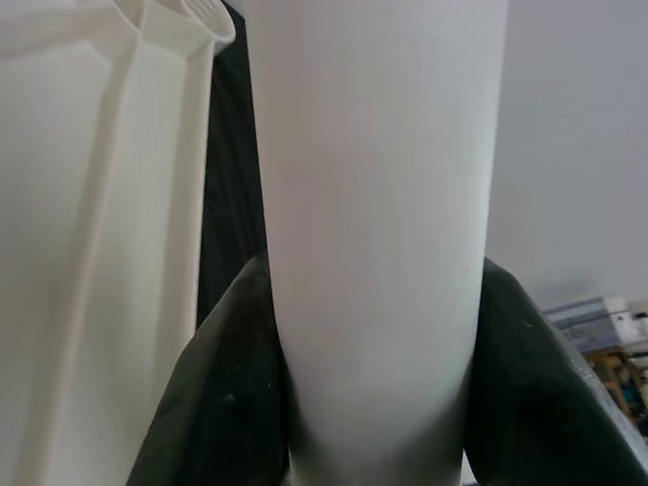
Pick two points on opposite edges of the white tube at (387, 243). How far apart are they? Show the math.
Actual span ≈ 3.2 cm
Edge pixels: (268, 243), (484, 243)
Span in pixels = 484 − 268 = 216 px
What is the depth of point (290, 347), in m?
0.063
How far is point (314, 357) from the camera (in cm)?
6.0
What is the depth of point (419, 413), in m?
0.060
